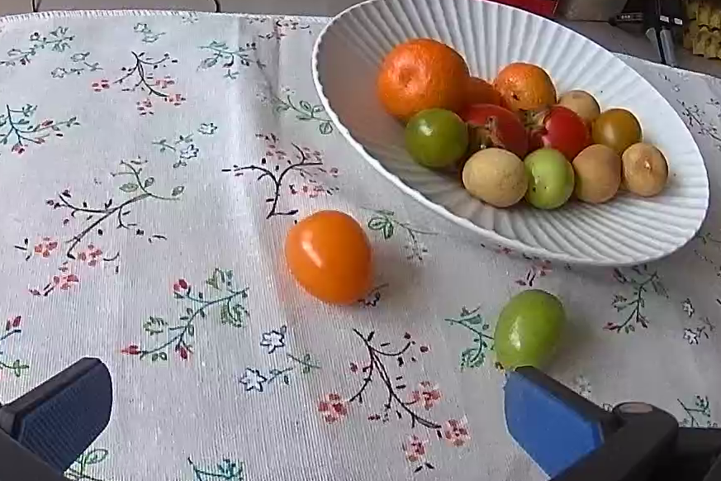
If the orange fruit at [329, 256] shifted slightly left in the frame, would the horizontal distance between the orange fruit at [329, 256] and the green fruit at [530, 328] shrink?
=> no
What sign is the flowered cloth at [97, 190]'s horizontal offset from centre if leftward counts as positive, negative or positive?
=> positive
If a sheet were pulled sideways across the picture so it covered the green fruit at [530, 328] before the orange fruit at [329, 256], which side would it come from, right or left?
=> right
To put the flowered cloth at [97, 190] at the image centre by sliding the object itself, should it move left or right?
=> right
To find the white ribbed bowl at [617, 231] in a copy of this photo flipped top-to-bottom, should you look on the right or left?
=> right
